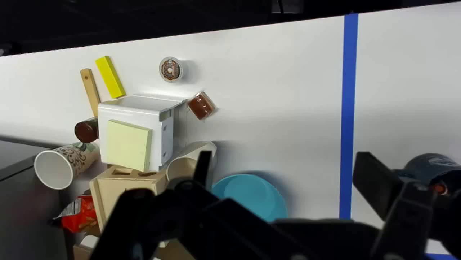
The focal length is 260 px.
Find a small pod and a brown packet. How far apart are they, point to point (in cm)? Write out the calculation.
Small pod: at (171, 69), depth ≈ 52.2 cm
Brown packet: at (201, 105), depth ≈ 56.5 cm
Gap in the image plane ≈ 8.7 cm
Depth gap = 56.5 − 52.2 = 4.3 cm
Distance = √(gap in the image plane² + depth gap²) = √(8.7² + 4.3²) = 9.7 cm
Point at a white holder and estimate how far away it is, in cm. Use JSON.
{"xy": [163, 137], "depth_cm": 47.4}
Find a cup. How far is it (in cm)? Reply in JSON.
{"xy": [426, 166], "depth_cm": 47.1}
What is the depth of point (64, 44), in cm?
148.0
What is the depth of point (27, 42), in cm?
152.6
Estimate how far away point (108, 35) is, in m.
1.41
